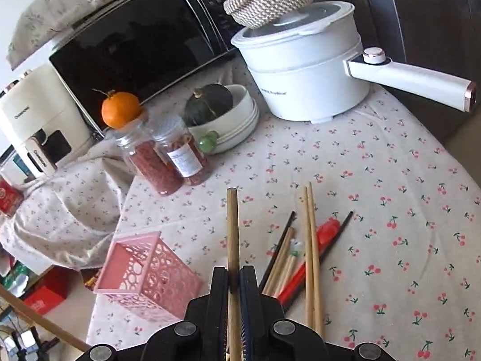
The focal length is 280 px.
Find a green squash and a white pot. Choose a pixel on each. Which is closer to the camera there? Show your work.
Green squash: pixel (212, 101), depth ≈ 49.0 cm
White pot: pixel (311, 70), depth ≈ 38.4 cm
Comparison: 38.4 < 49.0
Closer to the camera: white pot
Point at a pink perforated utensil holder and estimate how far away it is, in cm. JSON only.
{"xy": [143, 274], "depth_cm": 25.4}
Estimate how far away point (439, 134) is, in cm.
61.4
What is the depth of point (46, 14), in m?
0.374
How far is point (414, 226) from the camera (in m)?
0.266
